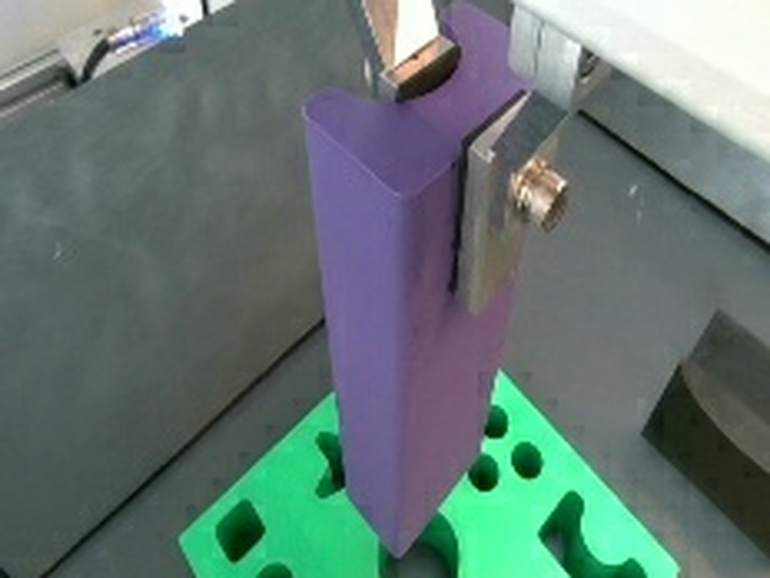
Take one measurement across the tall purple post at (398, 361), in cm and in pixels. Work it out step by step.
Actual size ≈ 14.8 cm
Opposite edges: (387, 542), (416, 101)
Size in pixels = sqrt((416 - 387)^2 + (542 - 101)^2) = 442 px
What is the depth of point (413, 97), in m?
0.13
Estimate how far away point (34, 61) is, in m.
0.65
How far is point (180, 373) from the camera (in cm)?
40.3
